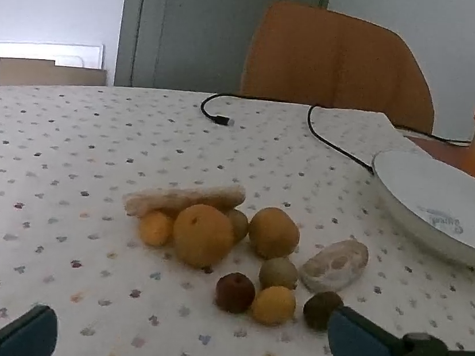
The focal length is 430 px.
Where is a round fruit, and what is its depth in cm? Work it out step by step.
Pixel: (203, 233)
Endpoints: (198, 204), (208, 266)
Apparent size = √((208 − 198)² + (266 − 204)²) = 63 px
Actual size ≈ 4.2 cm
Depth = focal length × actual size ÷ apparent size = 430 × 4.2 ÷ 63 = 28.7 cm
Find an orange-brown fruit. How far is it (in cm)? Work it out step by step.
Pixel: (155, 228)
Endpoints: (153, 246), (158, 211)
Apparent size = √((158 − 153)² + (246 − 211)²) = 35 px
Actual size ≈ 2.5 cm
Depth = focal length × actual size ÷ apparent size = 430 × 2.5 ÷ 35 = 30.7 cm
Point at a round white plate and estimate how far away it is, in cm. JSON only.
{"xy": [449, 210], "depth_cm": 43.0}
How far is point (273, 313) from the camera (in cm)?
24.9
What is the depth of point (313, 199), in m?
0.397
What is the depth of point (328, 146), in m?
0.529
